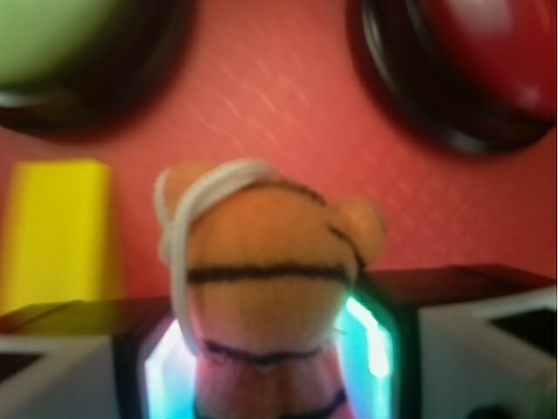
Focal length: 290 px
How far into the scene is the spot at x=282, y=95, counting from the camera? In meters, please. 0.106 m
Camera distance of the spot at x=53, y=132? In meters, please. 0.103 m
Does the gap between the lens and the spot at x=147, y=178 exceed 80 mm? yep
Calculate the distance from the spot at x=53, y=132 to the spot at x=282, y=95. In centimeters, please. 8.7 cm
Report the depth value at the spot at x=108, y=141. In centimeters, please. 10.5 cm
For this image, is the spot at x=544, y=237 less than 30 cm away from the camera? yep
